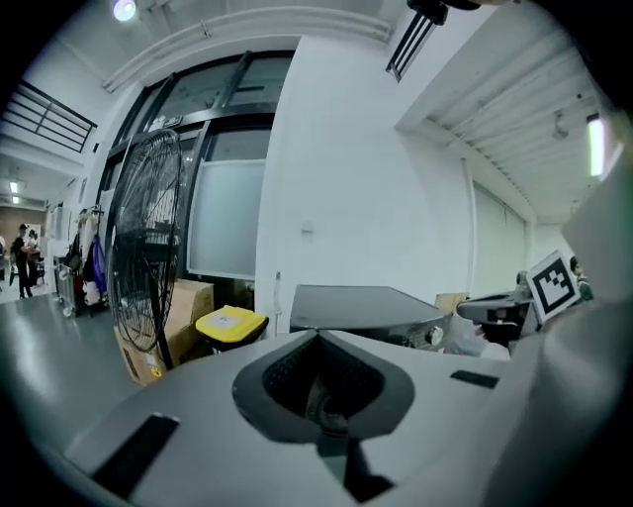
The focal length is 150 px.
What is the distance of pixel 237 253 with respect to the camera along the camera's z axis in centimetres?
142.2

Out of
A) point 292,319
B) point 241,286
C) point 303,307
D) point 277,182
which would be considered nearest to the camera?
point 292,319

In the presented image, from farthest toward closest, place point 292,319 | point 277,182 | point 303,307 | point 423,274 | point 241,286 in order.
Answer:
point 241,286 → point 423,274 → point 277,182 → point 303,307 → point 292,319

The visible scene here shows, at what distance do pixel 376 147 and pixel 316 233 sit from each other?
39.18 inches

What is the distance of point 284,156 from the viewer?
1.079m

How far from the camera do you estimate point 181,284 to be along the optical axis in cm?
104.0

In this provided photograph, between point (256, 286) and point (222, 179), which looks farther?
point (222, 179)

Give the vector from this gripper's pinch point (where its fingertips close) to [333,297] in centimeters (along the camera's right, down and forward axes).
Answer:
(7.8, 13.7, 55.9)

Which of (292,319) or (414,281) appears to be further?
(414,281)

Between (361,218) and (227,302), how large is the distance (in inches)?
67.30

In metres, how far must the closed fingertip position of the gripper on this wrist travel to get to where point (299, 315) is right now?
0.376

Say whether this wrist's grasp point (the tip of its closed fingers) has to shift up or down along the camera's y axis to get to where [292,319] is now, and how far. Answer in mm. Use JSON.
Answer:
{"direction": "down", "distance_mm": 136}

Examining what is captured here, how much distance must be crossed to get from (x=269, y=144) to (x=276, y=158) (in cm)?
17.0

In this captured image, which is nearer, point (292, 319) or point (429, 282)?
point (292, 319)

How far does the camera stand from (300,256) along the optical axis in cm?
112.1

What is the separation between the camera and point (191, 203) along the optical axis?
1328 millimetres

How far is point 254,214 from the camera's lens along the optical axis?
1.406m

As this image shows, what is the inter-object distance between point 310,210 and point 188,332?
1.286m

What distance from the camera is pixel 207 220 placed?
1378 millimetres

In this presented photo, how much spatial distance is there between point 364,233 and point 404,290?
63.7cm

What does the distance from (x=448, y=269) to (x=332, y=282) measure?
4.145ft

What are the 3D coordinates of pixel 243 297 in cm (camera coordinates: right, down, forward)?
(-85.5, 49.7, 165.8)

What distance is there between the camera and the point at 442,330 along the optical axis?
0.396m

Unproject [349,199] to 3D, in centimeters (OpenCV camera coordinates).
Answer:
(27.7, -45.5, 113.6)

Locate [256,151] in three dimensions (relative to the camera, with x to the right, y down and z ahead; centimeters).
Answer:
(-67.2, -121.3, 144.4)

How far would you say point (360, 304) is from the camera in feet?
1.889

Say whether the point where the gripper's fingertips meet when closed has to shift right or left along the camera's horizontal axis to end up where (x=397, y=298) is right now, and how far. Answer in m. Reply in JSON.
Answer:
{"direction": "right", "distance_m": 0.391}
